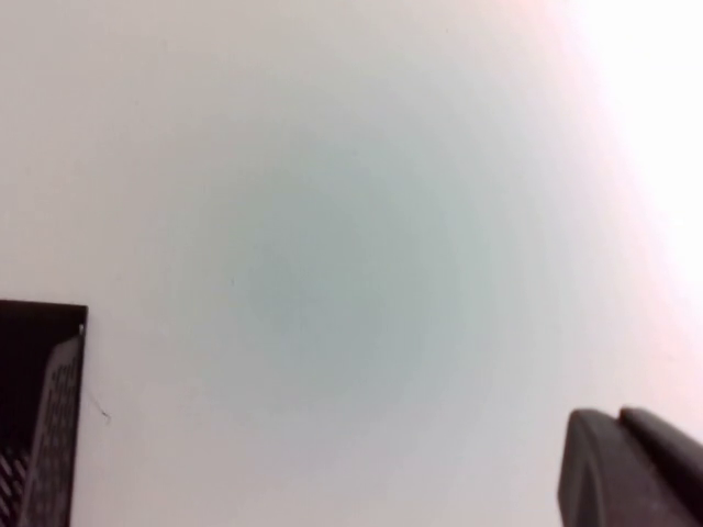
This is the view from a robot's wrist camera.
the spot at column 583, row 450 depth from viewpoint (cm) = 10.2
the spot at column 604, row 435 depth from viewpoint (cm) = 10.0
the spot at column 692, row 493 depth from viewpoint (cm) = 8.6
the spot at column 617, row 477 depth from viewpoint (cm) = 8.8
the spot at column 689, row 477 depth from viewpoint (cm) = 8.9
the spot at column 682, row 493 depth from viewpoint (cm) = 8.7
